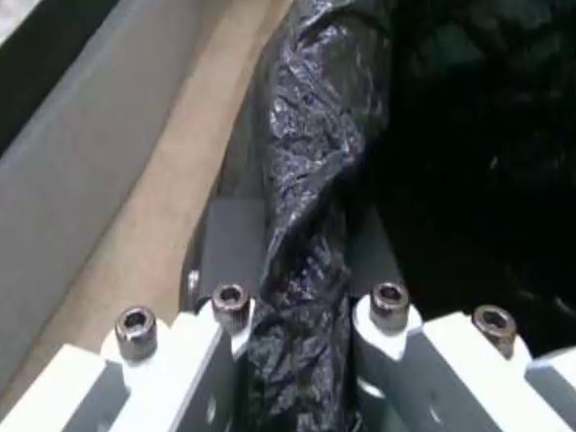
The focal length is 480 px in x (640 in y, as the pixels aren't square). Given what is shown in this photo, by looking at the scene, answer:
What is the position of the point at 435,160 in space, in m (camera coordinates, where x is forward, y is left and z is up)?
(0.203, -0.061, 0.018)

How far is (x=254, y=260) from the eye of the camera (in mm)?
111

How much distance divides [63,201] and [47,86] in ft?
0.404

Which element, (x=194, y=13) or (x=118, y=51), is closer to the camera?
(x=118, y=51)

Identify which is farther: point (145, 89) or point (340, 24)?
point (145, 89)

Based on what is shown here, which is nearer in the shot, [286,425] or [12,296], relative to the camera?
[286,425]

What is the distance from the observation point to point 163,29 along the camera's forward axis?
90.6 centimetres

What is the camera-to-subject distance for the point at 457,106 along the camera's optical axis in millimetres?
185

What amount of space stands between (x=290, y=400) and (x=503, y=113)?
136mm

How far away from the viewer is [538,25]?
0.169 m

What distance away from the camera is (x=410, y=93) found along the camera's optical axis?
17.7cm

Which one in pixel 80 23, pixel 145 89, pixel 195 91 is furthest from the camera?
pixel 195 91

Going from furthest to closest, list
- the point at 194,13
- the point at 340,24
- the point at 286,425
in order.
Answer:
the point at 194,13
the point at 340,24
the point at 286,425

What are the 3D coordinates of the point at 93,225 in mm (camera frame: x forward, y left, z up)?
(708, 299, -11)

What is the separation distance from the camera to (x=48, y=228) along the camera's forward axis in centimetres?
62.5

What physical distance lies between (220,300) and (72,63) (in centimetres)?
68.8

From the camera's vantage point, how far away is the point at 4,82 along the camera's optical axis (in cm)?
55.3

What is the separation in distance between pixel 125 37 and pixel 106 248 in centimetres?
27.7

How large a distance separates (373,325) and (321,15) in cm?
6.0

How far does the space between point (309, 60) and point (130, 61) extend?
74.9 cm

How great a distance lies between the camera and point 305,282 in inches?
4.13

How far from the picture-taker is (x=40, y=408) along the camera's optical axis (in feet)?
0.260

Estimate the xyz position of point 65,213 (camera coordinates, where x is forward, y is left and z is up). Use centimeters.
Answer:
(65.3, 31.8, 0.3)
